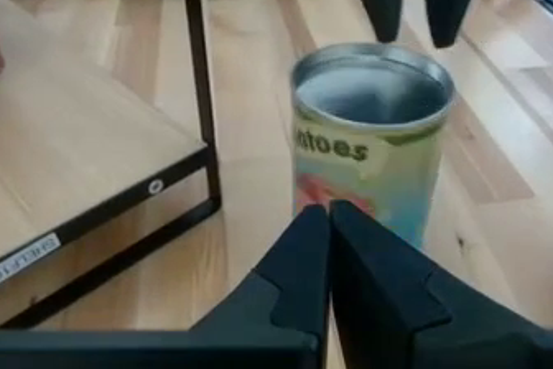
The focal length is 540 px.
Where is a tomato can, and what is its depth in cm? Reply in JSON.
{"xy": [371, 88], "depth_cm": 22.7}
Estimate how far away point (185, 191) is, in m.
0.308
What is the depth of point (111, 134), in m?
0.280
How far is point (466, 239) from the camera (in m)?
0.280
